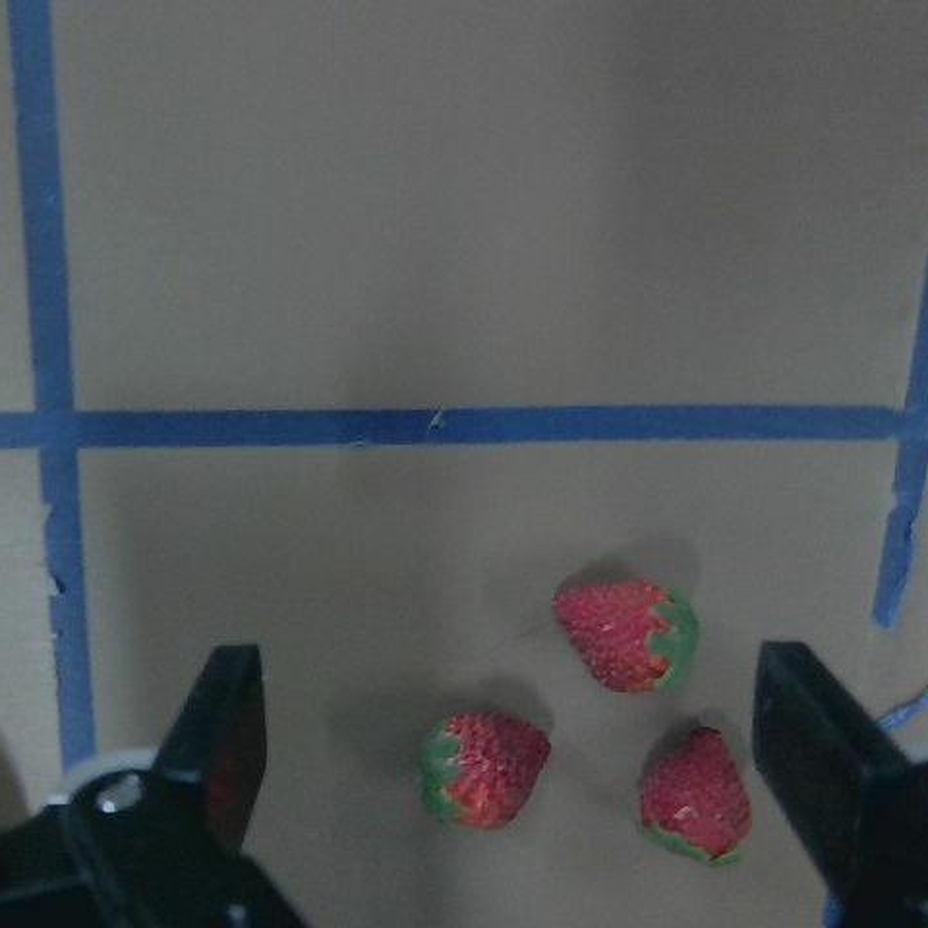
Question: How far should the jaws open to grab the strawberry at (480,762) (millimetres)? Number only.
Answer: 32

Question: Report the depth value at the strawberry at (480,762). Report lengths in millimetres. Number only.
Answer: 243

